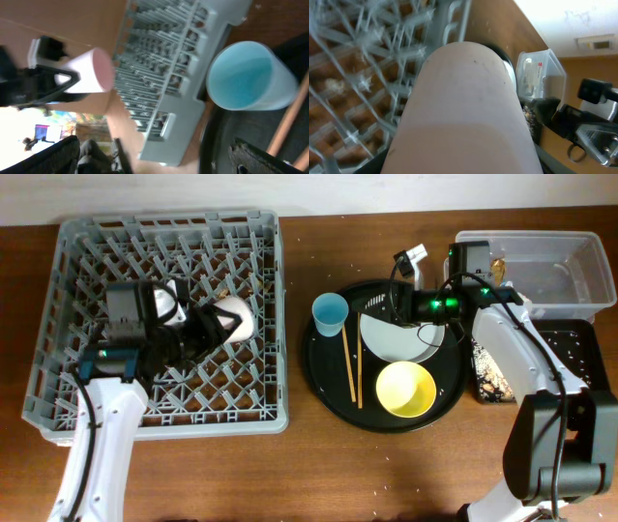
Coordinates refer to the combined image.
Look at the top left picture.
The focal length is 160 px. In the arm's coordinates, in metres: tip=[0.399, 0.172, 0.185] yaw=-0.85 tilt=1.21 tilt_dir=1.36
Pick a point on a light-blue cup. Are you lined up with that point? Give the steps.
Light-blue cup: at (251, 77)
Spot straight below the gripper: (287, 151)
Offset right in the picture: about -0.010 m
Offset up in the picture: about 0.099 m
Picture right, in the arm's axes = (cos(yaw), sin(yaw)) = (cos(-0.85), sin(-0.85)) = (0.660, -0.751)
Picture up, in the arm's axes = (-sin(yaw), cos(yaw)) = (0.751, 0.660)
Move = offset right * picture right + offset up * picture up = -0.010 * (0.660, -0.751) + 0.099 * (0.751, 0.660) = (0.068, 0.073) m
Goal = tip + move = (0.399, 0.172) + (0.068, 0.073) = (0.467, 0.245) m
Length of the move = sqrt(0.068^2 + 0.073^2) = 0.100 m
Lined up (within 0.02 m)? 0.100 >= 0.02, so no
